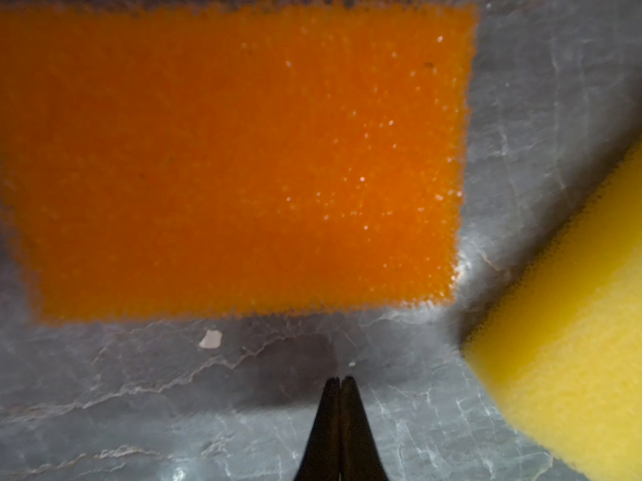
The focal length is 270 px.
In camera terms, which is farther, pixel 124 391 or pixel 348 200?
pixel 124 391

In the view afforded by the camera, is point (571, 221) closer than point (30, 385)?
Yes

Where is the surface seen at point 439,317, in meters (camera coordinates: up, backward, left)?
(-0.027, -0.098, -0.044)

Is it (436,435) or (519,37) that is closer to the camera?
(519,37)

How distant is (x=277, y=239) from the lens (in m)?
0.071

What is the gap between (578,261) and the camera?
7.7 cm

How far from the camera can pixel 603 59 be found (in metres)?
0.075

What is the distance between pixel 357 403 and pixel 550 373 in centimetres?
5.6

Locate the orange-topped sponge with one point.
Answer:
[229, 166]

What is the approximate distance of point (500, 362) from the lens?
0.082 m

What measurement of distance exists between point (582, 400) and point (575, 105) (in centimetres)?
8.3

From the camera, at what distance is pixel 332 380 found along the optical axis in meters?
0.090

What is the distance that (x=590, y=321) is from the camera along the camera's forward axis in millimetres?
70

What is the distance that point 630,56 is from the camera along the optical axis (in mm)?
75

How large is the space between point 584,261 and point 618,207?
18mm

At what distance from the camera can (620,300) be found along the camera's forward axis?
0.067m

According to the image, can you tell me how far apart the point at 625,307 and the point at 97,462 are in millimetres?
192

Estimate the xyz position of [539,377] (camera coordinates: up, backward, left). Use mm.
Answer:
(-37, -75, -64)
